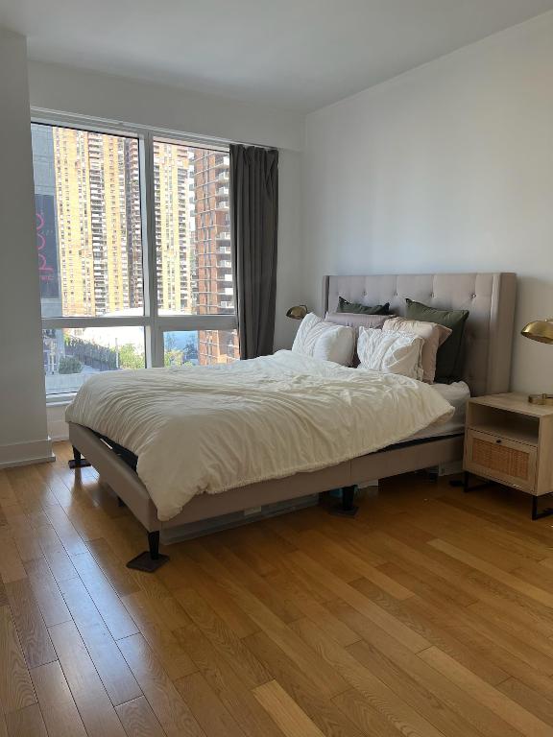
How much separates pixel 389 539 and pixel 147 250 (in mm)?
3217

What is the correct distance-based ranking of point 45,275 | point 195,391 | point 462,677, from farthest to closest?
point 45,275 > point 195,391 > point 462,677

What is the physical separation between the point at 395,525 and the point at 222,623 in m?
1.19

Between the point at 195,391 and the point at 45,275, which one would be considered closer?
the point at 195,391

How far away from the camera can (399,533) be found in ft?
9.22

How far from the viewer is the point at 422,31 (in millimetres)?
3404

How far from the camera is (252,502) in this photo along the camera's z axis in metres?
2.64

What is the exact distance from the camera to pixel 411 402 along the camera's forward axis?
312cm

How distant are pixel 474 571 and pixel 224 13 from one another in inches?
130

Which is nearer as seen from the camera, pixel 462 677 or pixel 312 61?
pixel 462 677

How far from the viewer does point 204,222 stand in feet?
16.5

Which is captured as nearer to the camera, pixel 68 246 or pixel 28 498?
pixel 28 498

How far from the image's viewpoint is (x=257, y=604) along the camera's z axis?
7.16 feet

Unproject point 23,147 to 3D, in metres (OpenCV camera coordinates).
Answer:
(-1.69, -1.48, 3.67)

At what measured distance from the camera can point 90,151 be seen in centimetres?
449

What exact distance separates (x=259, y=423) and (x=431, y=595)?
1039 mm

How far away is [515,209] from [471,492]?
1782mm

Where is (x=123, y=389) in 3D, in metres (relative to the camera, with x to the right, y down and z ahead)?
(-0.86, 0.12, 3.07)

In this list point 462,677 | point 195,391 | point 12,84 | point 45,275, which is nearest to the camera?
point 462,677

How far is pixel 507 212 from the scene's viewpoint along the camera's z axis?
3.48 metres

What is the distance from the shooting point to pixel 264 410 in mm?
2674

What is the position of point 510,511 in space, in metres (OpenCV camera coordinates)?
(1.32, 0.80, 3.09)

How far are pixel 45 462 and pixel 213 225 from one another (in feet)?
8.26
